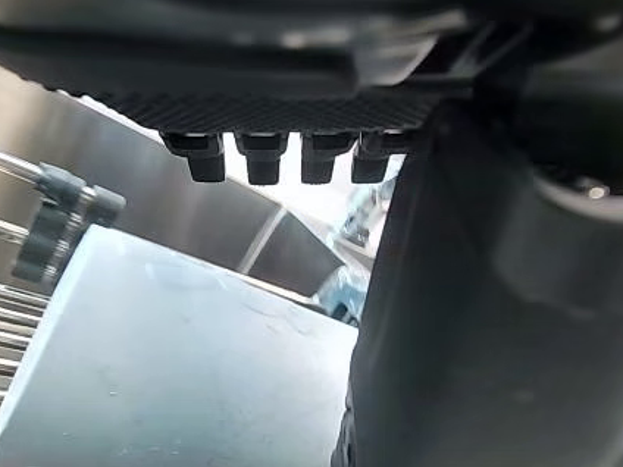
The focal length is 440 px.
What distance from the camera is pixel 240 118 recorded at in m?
0.072

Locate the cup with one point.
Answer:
(177, 395)

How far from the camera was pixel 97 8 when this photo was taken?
47 mm

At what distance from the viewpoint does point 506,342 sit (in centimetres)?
5.0

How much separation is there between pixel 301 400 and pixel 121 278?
0.177 feet

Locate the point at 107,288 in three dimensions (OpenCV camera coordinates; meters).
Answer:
(-0.048, 0.013, 0.100)

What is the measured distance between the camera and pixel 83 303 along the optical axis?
0.315ft

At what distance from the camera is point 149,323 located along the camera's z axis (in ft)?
0.322

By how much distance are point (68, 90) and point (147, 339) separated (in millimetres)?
58

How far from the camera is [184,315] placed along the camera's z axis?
102 millimetres

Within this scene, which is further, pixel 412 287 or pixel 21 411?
pixel 21 411

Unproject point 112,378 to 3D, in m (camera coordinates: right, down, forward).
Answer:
(-0.044, 0.032, 0.092)

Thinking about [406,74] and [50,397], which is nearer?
[406,74]

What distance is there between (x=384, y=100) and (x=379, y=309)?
0.098 ft

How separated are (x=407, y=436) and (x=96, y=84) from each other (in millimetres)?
64

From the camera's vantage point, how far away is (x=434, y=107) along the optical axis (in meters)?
0.060

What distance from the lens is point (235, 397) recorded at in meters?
0.102
